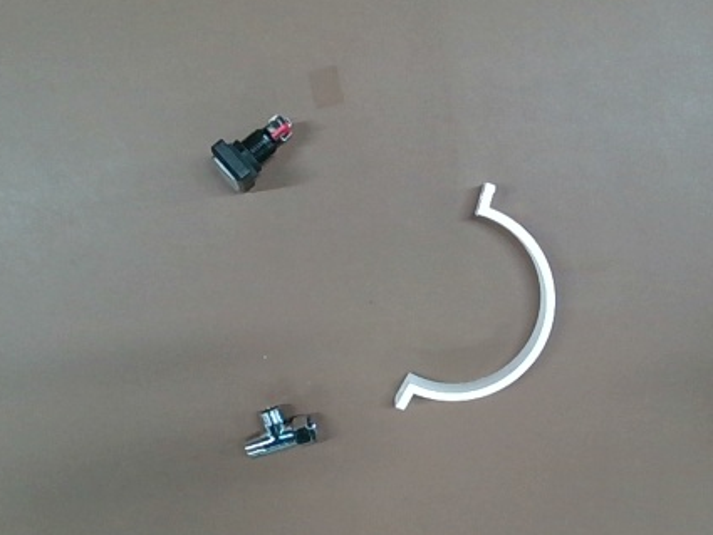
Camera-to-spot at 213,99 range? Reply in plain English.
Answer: 530 mm, roughly.
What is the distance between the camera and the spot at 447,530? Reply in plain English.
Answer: It's roughly 548 mm from the lens.
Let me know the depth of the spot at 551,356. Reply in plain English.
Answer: Somewhere near 530 mm.
